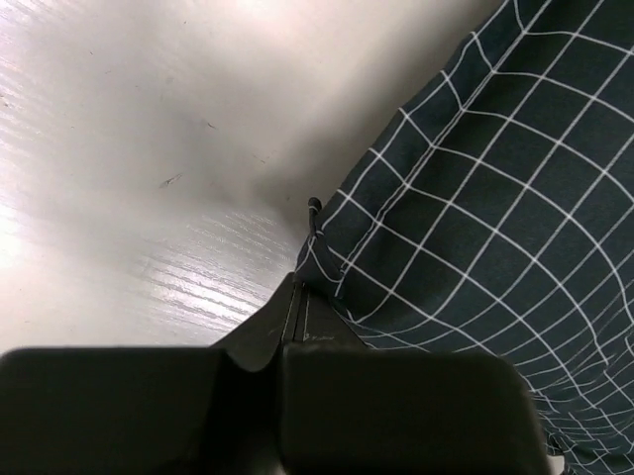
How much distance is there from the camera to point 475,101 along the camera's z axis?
130 millimetres

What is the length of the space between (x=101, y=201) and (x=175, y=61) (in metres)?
0.054

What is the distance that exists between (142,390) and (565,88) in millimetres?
140

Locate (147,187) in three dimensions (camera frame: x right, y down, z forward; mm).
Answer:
(-61, -19, 139)

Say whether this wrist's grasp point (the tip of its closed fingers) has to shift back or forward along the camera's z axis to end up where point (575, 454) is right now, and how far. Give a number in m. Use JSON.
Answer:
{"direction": "forward", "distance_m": 0.115}

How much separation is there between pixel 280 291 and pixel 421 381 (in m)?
0.093

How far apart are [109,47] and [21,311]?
95mm

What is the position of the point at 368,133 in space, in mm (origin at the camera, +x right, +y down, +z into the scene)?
(22, -48, 171)

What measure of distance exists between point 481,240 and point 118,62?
0.125 metres

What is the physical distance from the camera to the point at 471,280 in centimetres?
11.9

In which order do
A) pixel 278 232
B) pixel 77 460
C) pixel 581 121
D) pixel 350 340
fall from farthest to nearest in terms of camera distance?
1. pixel 278 232
2. pixel 581 121
3. pixel 350 340
4. pixel 77 460

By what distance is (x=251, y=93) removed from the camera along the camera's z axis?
0.464 ft

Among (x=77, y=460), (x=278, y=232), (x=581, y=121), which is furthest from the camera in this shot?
(x=278, y=232)

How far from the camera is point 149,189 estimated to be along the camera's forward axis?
0.457ft

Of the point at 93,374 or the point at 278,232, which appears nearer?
the point at 93,374

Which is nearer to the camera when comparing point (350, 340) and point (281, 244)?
point (350, 340)

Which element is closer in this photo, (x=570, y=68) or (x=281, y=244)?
(x=570, y=68)

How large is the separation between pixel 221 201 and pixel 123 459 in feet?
0.428

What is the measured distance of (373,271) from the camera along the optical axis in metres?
0.126

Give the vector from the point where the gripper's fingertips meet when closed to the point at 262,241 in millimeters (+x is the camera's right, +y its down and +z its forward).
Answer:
(-18, -16, 21)

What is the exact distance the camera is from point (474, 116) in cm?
12.8

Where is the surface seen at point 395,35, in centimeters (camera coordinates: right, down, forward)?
(3.2, -8.4, 15.7)

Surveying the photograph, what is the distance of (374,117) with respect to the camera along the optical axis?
0.169 metres

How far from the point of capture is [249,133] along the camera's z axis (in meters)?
0.147

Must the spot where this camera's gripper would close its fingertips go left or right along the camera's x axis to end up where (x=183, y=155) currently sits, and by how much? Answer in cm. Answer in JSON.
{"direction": "left", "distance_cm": 4.2}

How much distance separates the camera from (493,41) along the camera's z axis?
0.129 meters

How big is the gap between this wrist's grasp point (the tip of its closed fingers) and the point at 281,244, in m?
0.032
